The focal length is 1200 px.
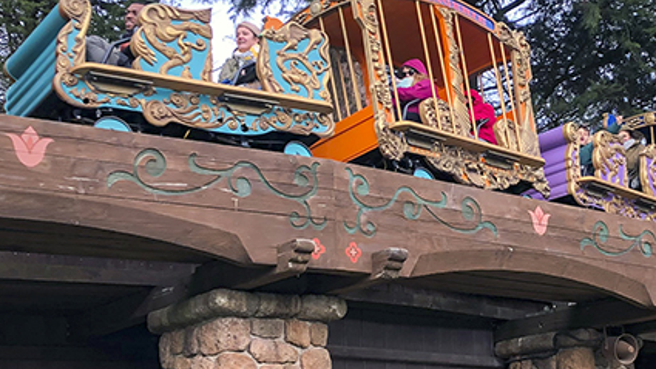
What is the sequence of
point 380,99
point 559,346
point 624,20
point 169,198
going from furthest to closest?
point 624,20 > point 559,346 > point 380,99 > point 169,198

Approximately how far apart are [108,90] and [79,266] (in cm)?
146

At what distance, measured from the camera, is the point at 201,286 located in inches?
349

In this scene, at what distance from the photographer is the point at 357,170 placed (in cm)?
880

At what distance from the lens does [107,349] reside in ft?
34.6

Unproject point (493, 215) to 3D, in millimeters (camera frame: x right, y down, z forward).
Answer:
(1313, 248, 9471)

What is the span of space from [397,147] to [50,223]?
2.95 meters

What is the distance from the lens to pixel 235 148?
824 centimetres

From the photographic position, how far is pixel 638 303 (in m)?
10.5

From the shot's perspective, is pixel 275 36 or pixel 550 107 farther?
pixel 550 107

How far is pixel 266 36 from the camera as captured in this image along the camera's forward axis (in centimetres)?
894

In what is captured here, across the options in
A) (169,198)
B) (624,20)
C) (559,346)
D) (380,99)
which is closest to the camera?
(169,198)

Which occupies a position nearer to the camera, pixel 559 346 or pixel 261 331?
pixel 261 331

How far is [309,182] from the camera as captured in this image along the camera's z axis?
854 cm

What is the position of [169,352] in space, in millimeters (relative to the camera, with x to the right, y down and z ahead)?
(-1173, 1253, 9262)

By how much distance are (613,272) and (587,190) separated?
927mm

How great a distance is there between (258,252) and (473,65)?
3.64 metres

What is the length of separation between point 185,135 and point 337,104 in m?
2.50

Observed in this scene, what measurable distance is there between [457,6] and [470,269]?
240cm

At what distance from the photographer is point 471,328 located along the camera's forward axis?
1248 cm

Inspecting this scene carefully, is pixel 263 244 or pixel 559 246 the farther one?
pixel 559 246

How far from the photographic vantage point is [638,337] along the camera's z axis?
12404mm

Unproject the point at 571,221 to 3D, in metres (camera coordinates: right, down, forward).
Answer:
(2.07, 0.32, 10.05)
